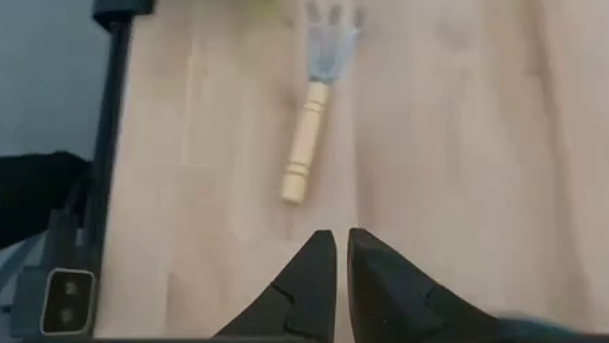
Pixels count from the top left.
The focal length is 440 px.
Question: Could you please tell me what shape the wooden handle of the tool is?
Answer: The wooden handle is long and roughly cylindrical.

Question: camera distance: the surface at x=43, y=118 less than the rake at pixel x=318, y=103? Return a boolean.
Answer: False

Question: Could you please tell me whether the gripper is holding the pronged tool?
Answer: No, it isn't.

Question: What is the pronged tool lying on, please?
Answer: It is lying on a light wooden surface.

